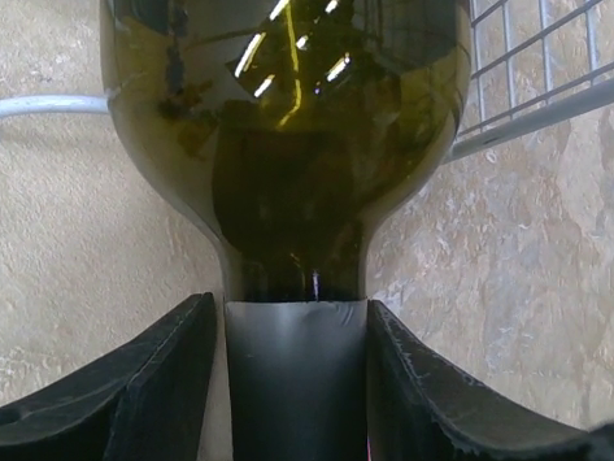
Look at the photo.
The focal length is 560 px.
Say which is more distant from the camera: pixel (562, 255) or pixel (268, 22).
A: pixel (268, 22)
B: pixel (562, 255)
B: pixel (562, 255)

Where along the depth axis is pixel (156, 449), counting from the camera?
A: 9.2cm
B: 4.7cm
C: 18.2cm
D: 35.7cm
A: 9.2cm

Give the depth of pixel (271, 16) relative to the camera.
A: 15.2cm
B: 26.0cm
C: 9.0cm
C: 9.0cm

